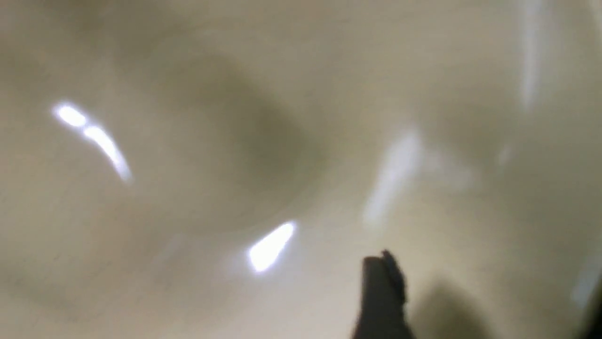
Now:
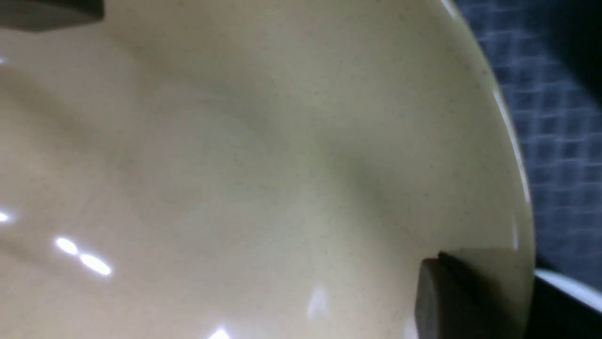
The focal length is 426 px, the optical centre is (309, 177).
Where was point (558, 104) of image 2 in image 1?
out of view
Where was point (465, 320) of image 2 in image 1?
on the gripper
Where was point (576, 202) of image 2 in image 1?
out of view
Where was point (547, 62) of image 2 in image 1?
out of view
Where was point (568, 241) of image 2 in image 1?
out of view
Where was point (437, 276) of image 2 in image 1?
on the gripper
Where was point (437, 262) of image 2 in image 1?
on the gripper
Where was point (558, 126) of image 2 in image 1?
out of view
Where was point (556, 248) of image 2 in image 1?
out of view
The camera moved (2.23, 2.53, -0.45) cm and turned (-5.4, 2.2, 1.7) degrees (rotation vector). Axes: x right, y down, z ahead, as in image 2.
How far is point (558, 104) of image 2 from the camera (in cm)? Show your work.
In image 1: out of view, so can't triangulate
Estimated depth: about 17.8 cm
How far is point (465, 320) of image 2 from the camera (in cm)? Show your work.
In image 1: it moves with the camera, so can't triangulate
Estimated depth: about 8.5 cm
